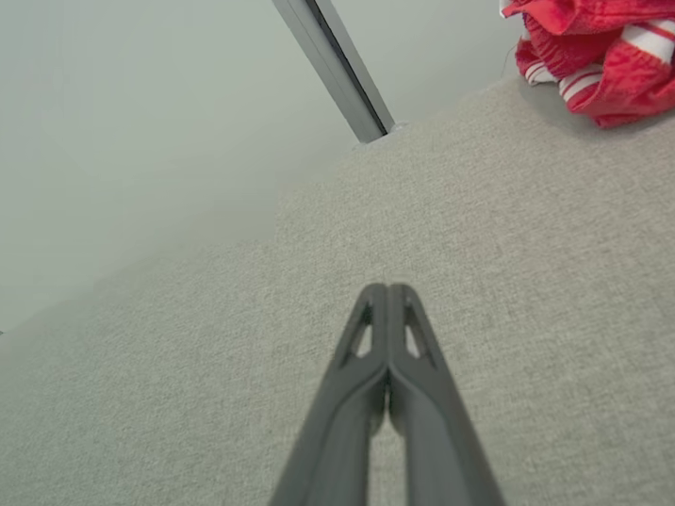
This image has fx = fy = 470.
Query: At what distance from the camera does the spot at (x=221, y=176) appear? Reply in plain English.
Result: 79.4 cm from the camera.
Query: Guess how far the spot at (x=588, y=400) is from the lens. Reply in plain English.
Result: 15.4 cm from the camera.
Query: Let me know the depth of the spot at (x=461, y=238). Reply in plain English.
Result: Its depth is about 24.5 cm.
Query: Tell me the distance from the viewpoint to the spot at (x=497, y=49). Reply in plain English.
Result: The depth is 62.0 cm.
